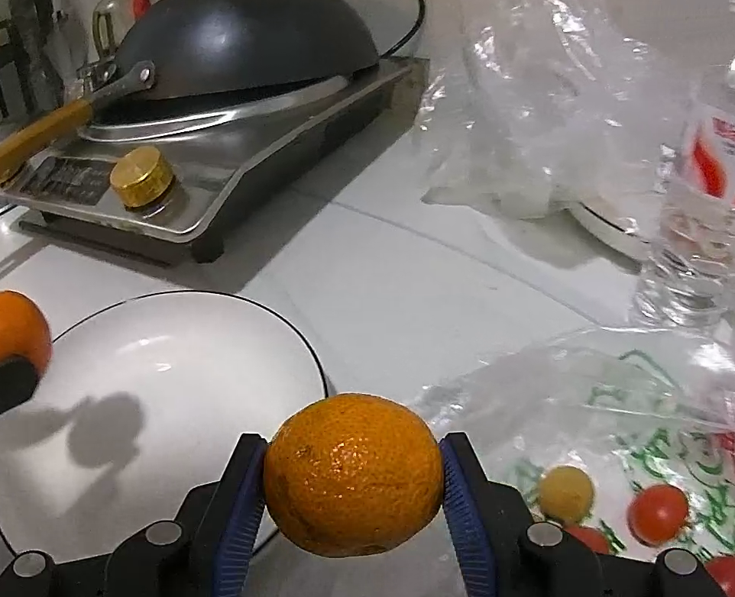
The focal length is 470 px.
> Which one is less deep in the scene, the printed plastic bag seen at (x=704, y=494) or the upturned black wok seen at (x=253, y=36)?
printed plastic bag
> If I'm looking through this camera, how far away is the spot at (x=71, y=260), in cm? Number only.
35.0
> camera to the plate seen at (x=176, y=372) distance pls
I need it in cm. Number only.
24.3
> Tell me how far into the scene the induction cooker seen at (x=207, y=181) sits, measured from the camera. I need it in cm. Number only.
27.5
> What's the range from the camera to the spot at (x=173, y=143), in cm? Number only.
32.0
